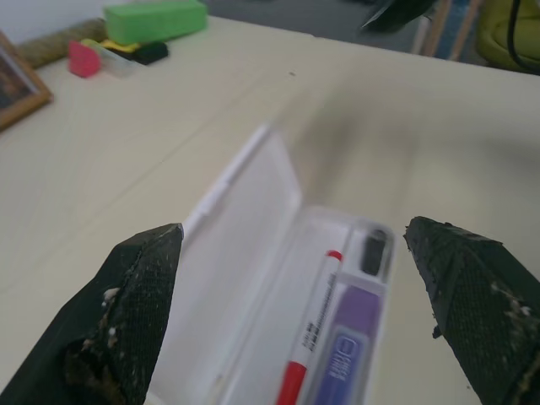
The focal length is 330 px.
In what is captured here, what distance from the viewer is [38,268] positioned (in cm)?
27.6

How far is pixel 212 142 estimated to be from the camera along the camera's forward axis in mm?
395

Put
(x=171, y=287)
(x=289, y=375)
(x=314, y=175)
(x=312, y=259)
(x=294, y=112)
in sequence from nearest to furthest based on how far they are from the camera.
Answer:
(x=171, y=287), (x=289, y=375), (x=312, y=259), (x=314, y=175), (x=294, y=112)

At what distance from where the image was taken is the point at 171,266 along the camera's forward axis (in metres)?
0.093

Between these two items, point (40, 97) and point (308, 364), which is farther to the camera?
point (40, 97)

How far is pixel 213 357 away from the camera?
0.214 meters

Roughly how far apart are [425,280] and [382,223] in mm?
217

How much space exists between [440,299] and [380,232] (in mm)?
215

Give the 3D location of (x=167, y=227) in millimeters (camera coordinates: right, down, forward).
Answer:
(-30, 7, 97)

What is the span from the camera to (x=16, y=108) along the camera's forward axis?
0.420 metres

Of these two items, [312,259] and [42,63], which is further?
[42,63]

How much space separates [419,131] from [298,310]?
0.932ft

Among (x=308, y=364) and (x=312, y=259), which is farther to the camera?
(x=312, y=259)

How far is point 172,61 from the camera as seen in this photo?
56.1 centimetres

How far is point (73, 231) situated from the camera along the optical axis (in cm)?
30.3

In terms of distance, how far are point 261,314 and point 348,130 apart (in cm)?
25.8

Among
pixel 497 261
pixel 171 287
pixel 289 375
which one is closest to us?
pixel 497 261

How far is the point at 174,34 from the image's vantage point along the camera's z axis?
633mm

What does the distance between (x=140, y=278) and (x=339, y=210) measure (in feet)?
0.852

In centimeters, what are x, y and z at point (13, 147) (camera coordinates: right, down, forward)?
(-30.9, -6.9, 39.6)

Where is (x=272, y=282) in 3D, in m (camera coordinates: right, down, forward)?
(0.002, 0.061, 0.258)

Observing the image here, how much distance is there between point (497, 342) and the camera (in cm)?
6.5

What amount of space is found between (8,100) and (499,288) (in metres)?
0.533
